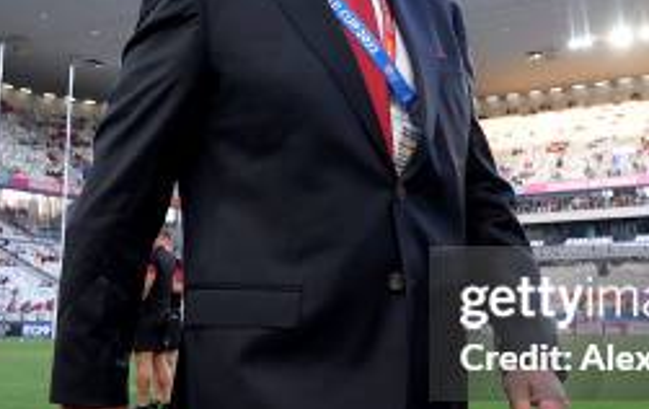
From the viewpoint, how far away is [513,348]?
80.3 inches

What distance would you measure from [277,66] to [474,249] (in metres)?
0.60

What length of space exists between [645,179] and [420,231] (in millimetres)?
52844

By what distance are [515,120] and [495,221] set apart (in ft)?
196

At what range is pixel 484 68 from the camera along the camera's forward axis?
175 feet

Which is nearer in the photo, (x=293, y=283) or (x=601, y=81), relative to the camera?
(x=293, y=283)

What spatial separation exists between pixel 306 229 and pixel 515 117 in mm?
60684

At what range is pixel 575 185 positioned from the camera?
177ft

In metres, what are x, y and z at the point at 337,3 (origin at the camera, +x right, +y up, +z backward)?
(0.02, 0.37, -1.73)

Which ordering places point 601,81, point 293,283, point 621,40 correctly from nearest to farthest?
point 293,283
point 621,40
point 601,81

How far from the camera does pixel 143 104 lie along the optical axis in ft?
5.29

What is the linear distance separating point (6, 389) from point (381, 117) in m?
12.0

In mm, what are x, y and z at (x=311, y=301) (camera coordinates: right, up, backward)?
(-21, -150, -1511)

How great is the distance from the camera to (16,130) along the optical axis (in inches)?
2071

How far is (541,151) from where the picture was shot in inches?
2262

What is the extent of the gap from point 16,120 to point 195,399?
55330 millimetres

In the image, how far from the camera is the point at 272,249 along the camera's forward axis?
5.08 feet

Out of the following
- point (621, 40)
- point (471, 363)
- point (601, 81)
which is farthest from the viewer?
point (601, 81)

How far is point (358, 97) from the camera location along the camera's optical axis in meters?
1.60

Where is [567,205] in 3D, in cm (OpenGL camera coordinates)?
(1351, -1, -5408)

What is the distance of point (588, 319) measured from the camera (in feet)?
94.0

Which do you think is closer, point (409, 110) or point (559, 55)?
point (409, 110)
